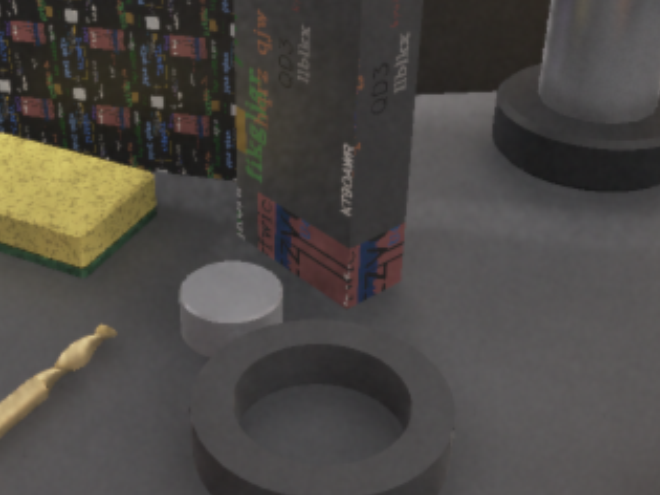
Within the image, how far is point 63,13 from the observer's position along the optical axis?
61.2 centimetres

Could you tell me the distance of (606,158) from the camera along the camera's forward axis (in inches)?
25.15

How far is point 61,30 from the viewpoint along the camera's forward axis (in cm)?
61.9

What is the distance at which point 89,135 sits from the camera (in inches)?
25.79

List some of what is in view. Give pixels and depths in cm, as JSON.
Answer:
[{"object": "cylinder", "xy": [227, 305], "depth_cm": 50.7}, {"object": "sponge", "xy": [38, 202], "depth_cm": 57.2}, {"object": "box", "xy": [325, 97], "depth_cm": 49.8}]

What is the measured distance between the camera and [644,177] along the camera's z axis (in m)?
0.649
